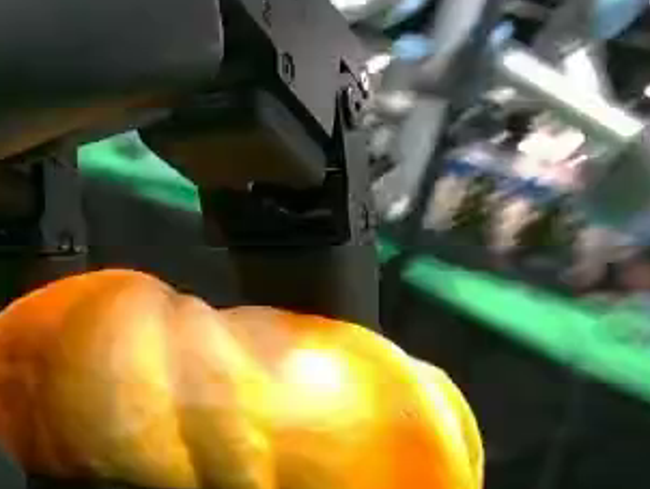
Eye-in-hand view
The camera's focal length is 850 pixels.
Query: What's the camera depth reading for pixel (534,360) (inches)? Number only.
Result: 41.7
Query: What depth would a depth sensor at the camera report for pixel (636,341) (inches)? Number only.
Result: 46.9
Query: From this vantage point, how far off is pixel (560,464) (inches)? Number only.
Result: 40.5
Query: I'd like the distance from the camera to pixel (429,141). (in inches) Number only.
Result: 66.1
